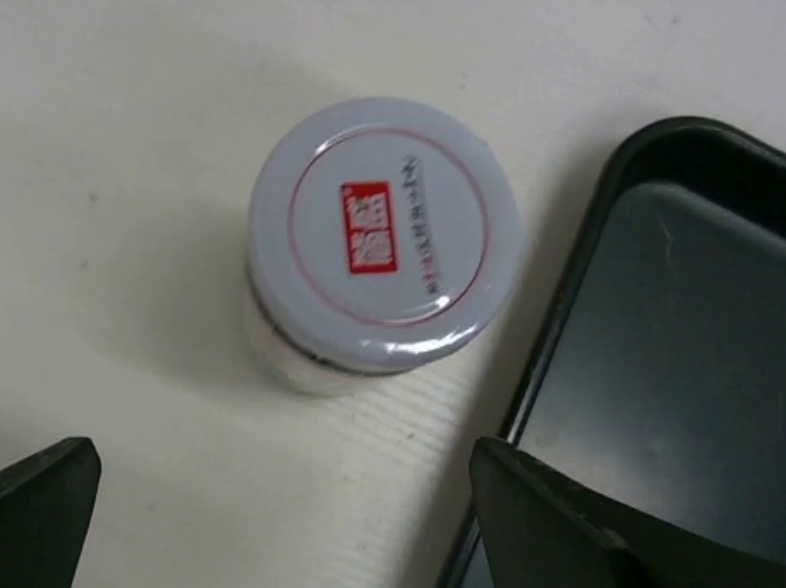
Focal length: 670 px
Align with the black tray seen at [690, 386]: left or right? -> Looks like right.
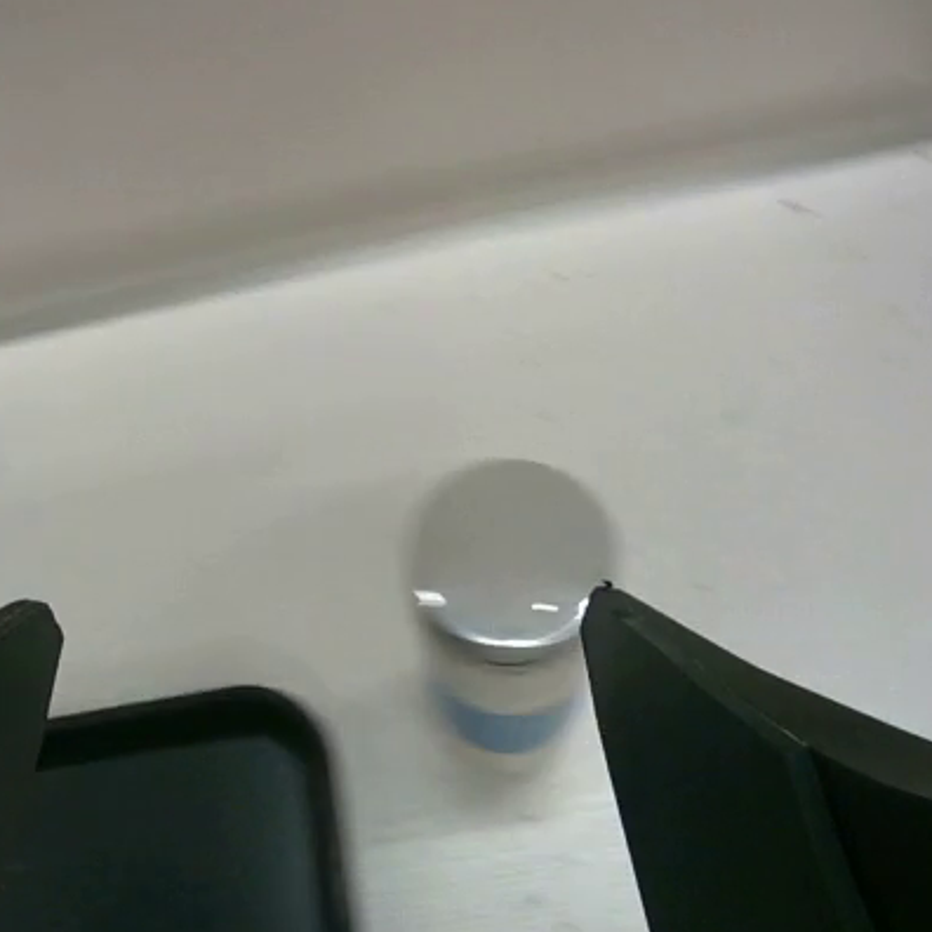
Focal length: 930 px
Align with the round metal cap seen at [514, 549]: left or right? -> Looks like right.
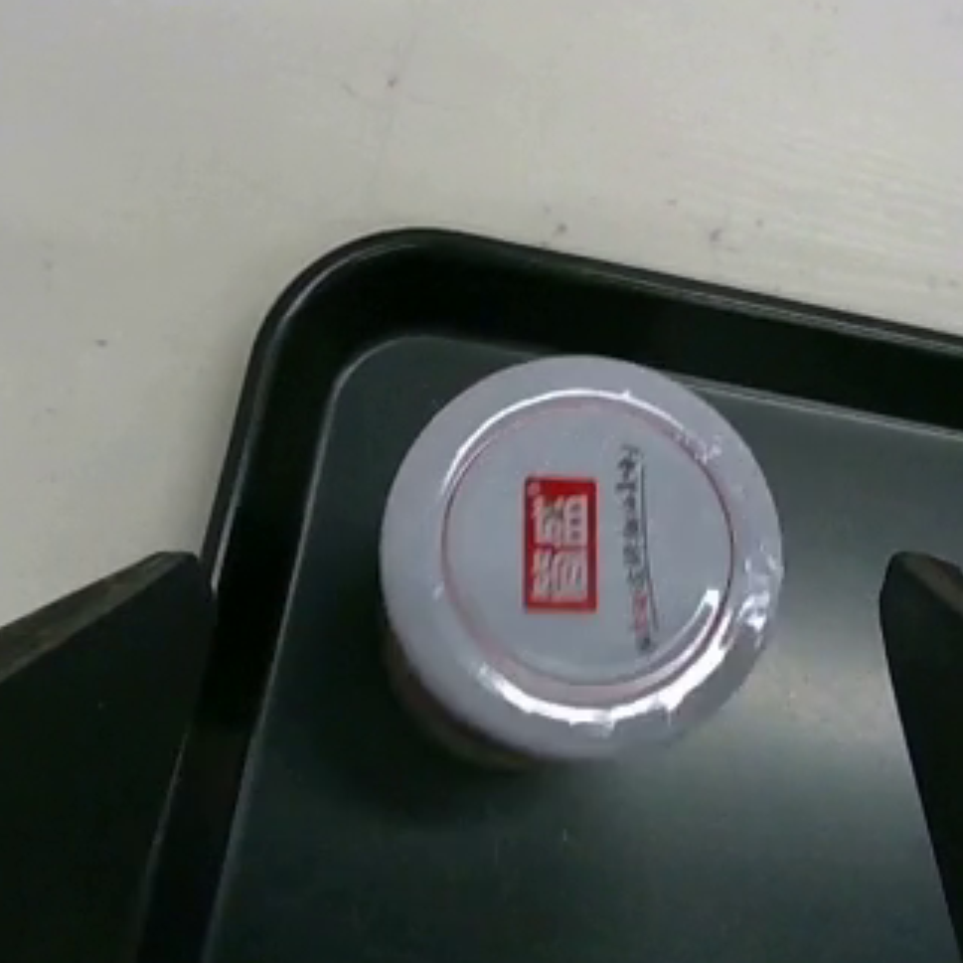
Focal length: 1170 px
Align with the black tray seen at [409, 949]: left or right? -> Looks like left.
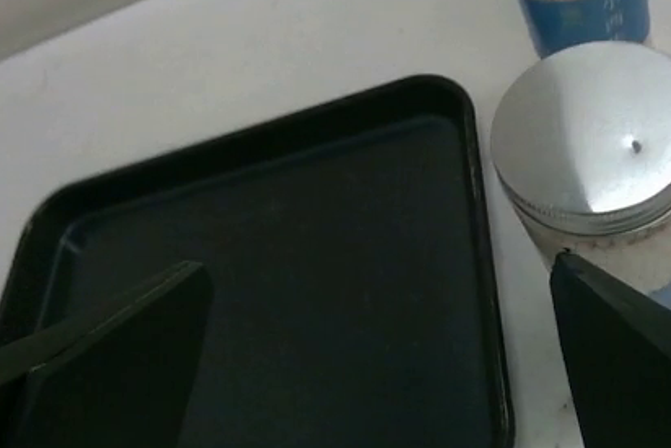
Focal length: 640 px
Align with the black tray seen at [352, 408]: left or right? -> Looks like left.
